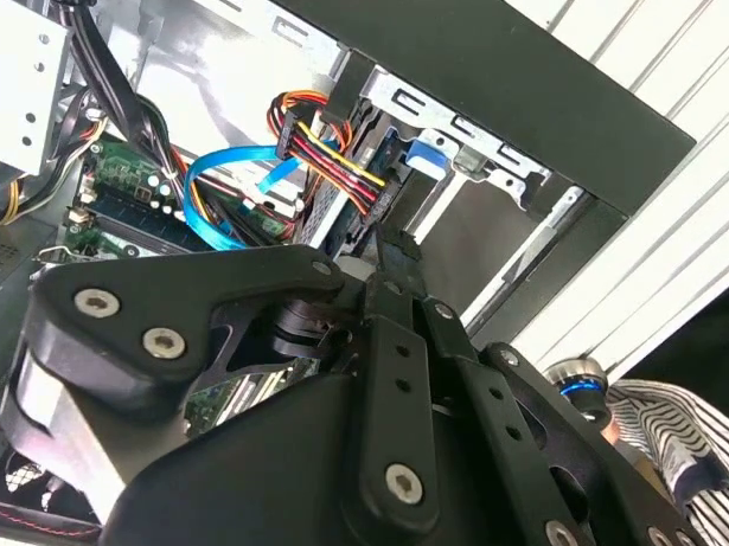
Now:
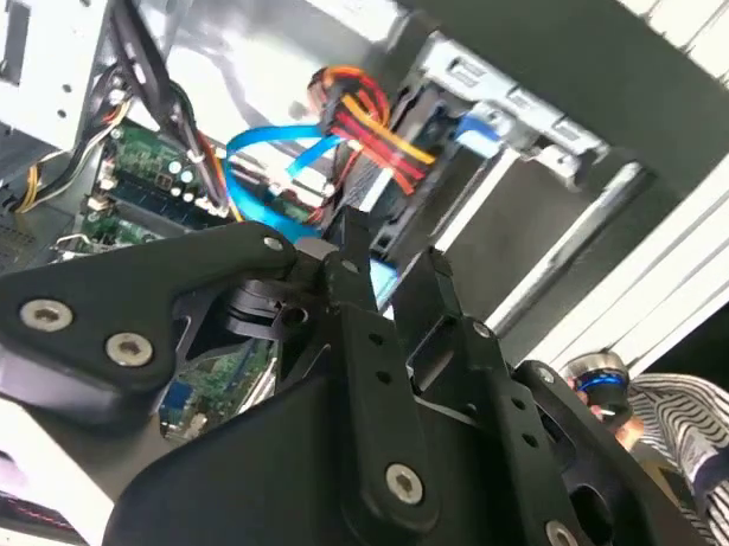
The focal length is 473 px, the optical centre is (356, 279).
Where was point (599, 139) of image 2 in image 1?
[539, 164]
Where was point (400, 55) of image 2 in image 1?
[346, 85]
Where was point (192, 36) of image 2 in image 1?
[166, 53]
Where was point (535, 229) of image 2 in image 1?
[495, 244]
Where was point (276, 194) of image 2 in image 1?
[250, 208]
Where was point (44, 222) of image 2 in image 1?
[27, 233]
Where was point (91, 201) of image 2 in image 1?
[72, 214]
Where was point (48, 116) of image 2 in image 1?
[13, 143]
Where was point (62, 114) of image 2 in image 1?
[26, 141]
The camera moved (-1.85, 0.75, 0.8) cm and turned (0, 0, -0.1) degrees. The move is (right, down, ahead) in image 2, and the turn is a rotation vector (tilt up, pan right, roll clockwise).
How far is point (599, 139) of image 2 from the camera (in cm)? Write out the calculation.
Match in image 1: (539, 164)
Lens distortion: small
With the camera's turn undone = (539, 164) rotated by (0, 0, 0.1) degrees = (539, 164)
Disparity in x = 539 - 599 = -60 px
Pixels from centre = 539 - 356 = 183 px
Depth = (focal length * move right - pixels from centre * move ahead) / disparity = (473 * (-1.85) - 183 * 0.8) / (-60) = (-875.05 - 146.4) / (-60) = -1021.45 / (-60) = 17.0 cm
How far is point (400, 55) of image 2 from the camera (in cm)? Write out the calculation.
Match in image 1: (346, 85)
Lens distortion: small
With the camera's turn undone = (346, 85) rotated by (0, 0, 0.1) degrees = (346, 85)
Disparity in x = 346 - 400 = -54 px
Pixels from centre = 346 - 356 = -10 px
Depth = (focal length * move right - pixels from centre * move ahead) / disparity = (473 * (-1.85) - (-10) * 0.8) / (-54) = (-875.05 - (-8)) / (-54) = -867.05 / (-54) = 16.1 cm
